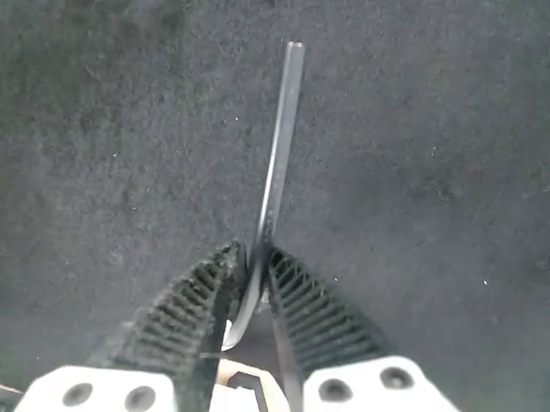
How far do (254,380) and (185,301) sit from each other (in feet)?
0.451

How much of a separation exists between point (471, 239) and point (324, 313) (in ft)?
0.447

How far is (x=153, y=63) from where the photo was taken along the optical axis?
0.561ft

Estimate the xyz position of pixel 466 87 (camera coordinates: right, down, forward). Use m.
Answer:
(0.089, -0.051, 0.179)

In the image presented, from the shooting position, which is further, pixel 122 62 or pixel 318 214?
pixel 318 214

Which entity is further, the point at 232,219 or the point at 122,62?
the point at 232,219

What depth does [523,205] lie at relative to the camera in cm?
19.5

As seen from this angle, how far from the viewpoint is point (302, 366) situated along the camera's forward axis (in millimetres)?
82

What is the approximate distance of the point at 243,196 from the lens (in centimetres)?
18.9

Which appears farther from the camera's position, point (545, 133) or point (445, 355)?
point (445, 355)

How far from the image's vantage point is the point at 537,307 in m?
0.211

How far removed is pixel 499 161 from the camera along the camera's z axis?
0.619 feet

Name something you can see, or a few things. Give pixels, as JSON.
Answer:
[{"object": "thin black cable", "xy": [277, 164]}]

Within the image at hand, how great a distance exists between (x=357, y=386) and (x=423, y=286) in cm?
14.6

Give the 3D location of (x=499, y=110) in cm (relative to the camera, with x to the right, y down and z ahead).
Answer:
(10.6, -4.2, 18.2)

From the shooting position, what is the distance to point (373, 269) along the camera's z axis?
0.663ft

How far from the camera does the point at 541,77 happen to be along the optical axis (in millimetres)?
179
